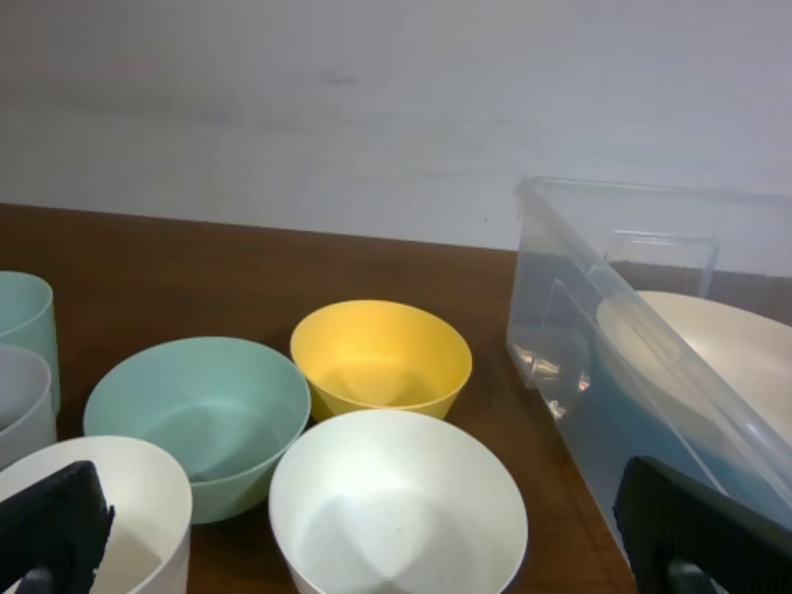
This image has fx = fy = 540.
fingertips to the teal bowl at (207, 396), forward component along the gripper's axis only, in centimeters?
~21.4 centimeters
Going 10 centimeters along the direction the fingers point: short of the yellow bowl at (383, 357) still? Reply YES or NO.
YES
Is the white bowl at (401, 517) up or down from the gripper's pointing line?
down
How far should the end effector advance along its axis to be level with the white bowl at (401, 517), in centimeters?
~13.6 centimeters
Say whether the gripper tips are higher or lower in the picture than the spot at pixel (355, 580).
higher
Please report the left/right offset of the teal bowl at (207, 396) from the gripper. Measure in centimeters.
10.5 centimeters to the left
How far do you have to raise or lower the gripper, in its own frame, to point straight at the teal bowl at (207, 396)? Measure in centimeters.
13.9 centimeters down
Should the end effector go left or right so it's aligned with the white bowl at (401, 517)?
right
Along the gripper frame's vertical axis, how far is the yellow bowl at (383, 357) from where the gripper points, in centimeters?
14.8 centimeters down
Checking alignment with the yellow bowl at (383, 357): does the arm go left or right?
right
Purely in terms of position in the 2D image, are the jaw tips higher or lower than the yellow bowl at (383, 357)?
lower
